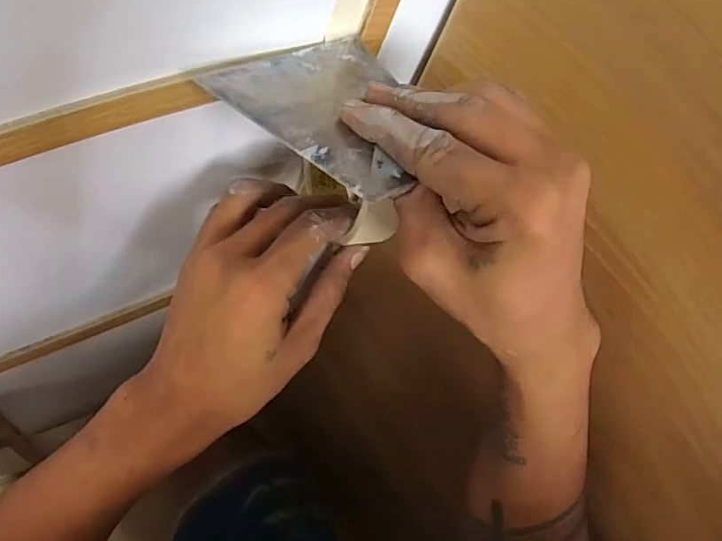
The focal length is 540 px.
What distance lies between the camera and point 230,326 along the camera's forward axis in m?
0.261

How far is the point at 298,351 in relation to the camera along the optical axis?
29.1 centimetres

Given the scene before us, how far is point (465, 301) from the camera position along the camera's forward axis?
0.235 metres

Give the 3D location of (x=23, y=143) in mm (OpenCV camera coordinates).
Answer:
(-145, -54, 198)

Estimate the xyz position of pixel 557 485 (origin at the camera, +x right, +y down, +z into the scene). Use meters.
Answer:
(0.124, 0.128, 0.293)

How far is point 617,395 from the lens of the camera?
12.71 inches

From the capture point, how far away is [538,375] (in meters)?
0.253

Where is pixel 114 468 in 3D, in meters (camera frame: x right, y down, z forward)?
(-0.130, 0.114, 0.264)

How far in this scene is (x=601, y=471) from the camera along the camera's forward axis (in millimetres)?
348

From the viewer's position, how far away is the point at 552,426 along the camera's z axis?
0.882 feet

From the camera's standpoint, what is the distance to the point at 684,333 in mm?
275

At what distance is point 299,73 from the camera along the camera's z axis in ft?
0.842
